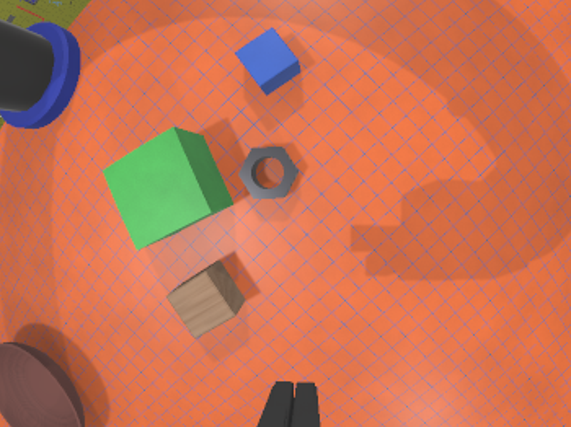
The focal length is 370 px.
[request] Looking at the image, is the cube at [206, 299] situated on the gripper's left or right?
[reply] Left, judging by the image.
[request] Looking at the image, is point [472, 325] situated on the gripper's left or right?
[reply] Right, judging by the image.
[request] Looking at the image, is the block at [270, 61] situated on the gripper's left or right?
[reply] Left, judging by the image.
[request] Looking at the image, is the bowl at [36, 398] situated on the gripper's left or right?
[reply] Left, judging by the image.
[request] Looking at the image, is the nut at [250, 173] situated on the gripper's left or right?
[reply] Left, judging by the image.
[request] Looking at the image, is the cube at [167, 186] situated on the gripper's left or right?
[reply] Left, judging by the image.
